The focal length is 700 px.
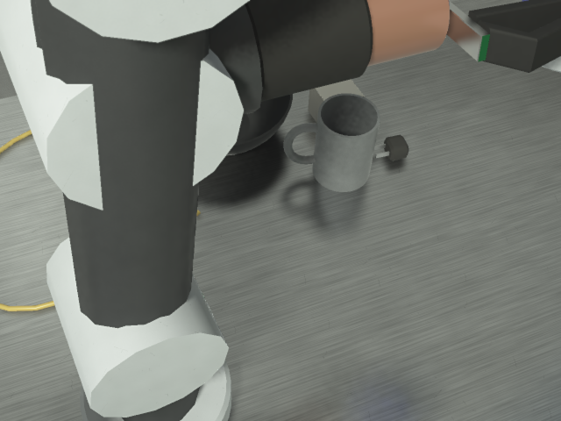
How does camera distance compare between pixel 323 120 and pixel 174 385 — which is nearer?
pixel 174 385

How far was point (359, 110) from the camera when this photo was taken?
797 millimetres

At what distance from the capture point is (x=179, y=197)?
38.7 centimetres

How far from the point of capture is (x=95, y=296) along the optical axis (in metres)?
0.445

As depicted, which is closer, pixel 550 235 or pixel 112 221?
pixel 112 221

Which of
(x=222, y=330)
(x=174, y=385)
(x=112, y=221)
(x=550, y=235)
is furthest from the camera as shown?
(x=550, y=235)

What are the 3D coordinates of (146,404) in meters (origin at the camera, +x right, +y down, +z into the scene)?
(-0.098, 0.142, 0.518)

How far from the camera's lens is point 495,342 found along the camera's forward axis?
0.705m

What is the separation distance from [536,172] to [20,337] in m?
0.610

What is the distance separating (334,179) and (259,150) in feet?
0.352

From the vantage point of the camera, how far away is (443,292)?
0.739 m

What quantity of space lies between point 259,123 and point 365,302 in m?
0.274

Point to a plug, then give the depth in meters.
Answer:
[394, 148], 0.832 meters

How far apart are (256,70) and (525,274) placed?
49.9 cm

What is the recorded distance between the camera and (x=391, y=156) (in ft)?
2.750

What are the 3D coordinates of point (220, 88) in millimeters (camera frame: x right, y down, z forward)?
(-30, -60, 347)

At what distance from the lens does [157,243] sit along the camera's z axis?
1.325 feet

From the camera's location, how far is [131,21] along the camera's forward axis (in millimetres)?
263

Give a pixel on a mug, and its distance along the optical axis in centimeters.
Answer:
(339, 152), 76.4 centimeters
